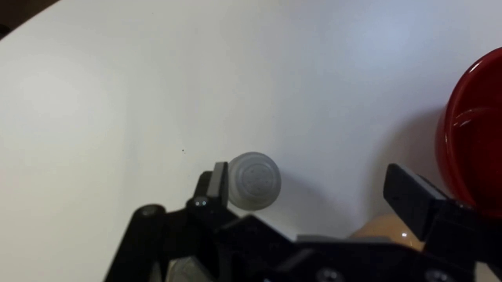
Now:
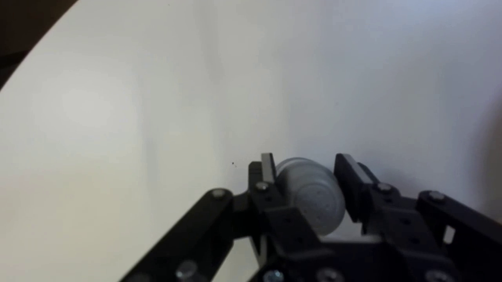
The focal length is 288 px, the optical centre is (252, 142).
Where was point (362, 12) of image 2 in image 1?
[306, 52]
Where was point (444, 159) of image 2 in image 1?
[349, 173]
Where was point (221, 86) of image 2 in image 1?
[186, 87]
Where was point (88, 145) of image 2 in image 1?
[59, 117]
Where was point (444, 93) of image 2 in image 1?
[356, 123]
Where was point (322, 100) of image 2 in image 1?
[265, 112]
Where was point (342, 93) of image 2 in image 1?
[282, 110]
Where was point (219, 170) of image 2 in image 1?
[172, 156]
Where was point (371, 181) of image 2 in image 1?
on the gripper
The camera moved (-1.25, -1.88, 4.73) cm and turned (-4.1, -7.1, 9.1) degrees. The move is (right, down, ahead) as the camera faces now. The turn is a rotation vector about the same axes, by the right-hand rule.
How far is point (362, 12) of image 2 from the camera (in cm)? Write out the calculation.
In image 1: (306, 52)
Lens distortion: small
With the camera's turn undone = (306, 52) rotated by (4.1, 7.1, -9.1) degrees = (328, 15)
Shift in x = 328 - 362 = -34 px
Pixels from centre = 328 - 252 = 76 px
Depth = (focal length * move right - pixels from centre * move ahead) / shift = (288 * (-1.25) - 76 * 4.73) / (-34) = (-360 - 359.48) / (-34) = -719.48 / (-34) = 21.2 cm
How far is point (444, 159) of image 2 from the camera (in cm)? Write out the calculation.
In image 1: (349, 173)
Lens distortion: small
With the camera's turn undone = (349, 173) rotated by (4.1, 7.1, -9.1) degrees = (392, 134)
Shift in x = 392 - 444 = -52 px
Pixels from centre = 392 - 252 = 140 px
Depth = (focal length * move right - pixels from centre * move ahead) / shift = (288 * (-1.25) - 140 * 4.73) / (-52) = (-360 - 662.2) / (-52) = -1022.2 / (-52) = 19.7 cm
